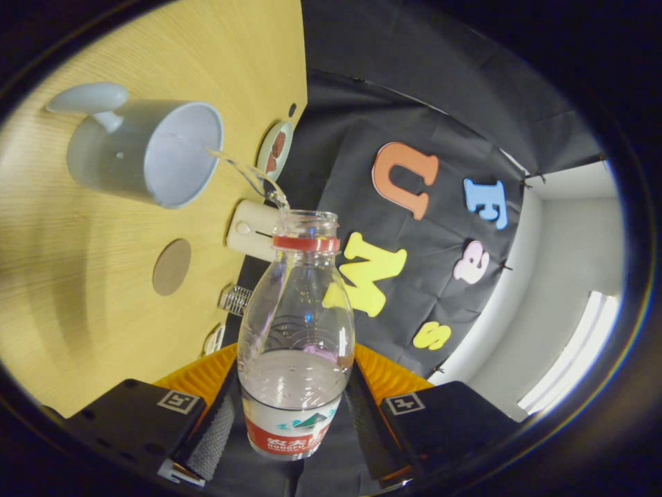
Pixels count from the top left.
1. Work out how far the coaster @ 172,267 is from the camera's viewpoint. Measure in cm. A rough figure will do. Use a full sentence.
The distance between the lens and the coaster @ 172,267 is 28 cm.
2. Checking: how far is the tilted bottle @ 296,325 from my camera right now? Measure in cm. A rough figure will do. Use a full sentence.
Measured from the camera, the tilted bottle @ 296,325 is 9 cm away.
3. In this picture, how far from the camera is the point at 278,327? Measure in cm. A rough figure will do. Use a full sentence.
From the lens, the point at 278,327 is about 9 cm away.
